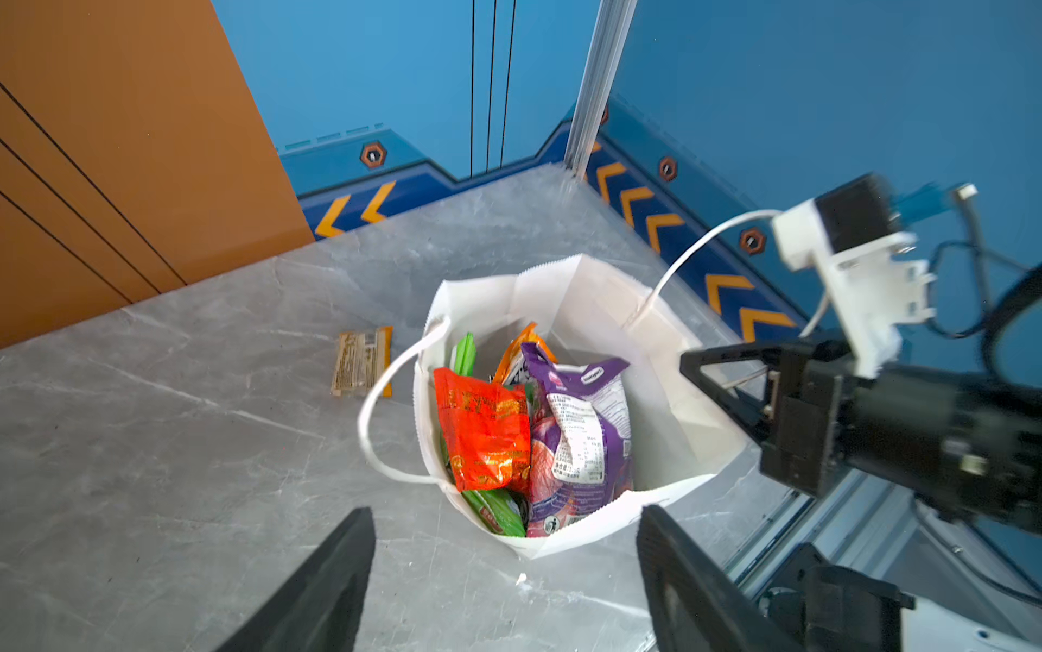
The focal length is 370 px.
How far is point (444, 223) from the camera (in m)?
0.70
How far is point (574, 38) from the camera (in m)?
0.66
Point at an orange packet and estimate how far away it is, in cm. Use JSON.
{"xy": [512, 361], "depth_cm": 32.9}
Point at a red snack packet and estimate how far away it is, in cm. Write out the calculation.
Pixel: (483, 411)
Edges: (444, 435), (529, 425)
Span in pixels = sqrt((529 - 444)^2 + (435 - 425)^2) = 86 px
Actual span ≈ 6.6 cm
Distance from the camera = focal length * actual span / span in pixels = 370 * 6.6 / 86 = 28.4 cm
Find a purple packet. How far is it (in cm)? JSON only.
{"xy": [580, 474], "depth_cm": 25.8}
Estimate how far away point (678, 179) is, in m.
0.68
